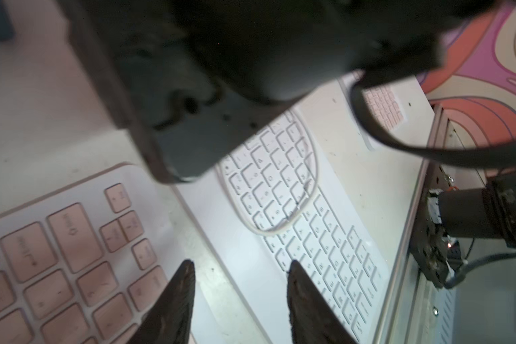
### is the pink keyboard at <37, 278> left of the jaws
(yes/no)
yes

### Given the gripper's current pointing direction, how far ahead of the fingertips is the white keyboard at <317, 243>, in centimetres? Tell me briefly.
7.8 centimeters from the fingertips.

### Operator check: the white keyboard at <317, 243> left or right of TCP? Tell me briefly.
Looks like right.

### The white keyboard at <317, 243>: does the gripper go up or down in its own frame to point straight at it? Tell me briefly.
It's down in the gripper's frame.

